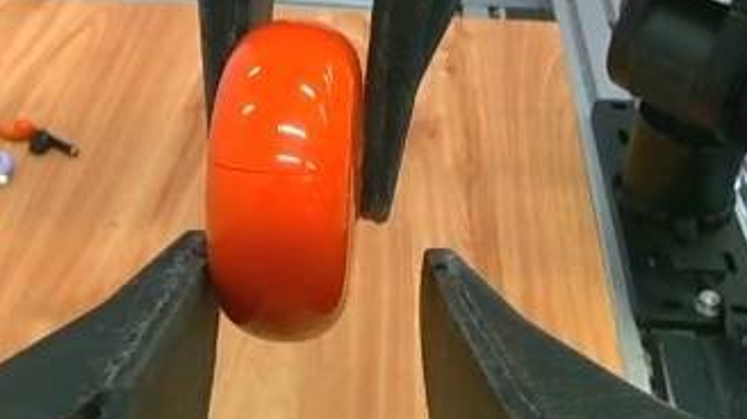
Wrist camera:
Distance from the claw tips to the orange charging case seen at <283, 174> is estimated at 35 mm.
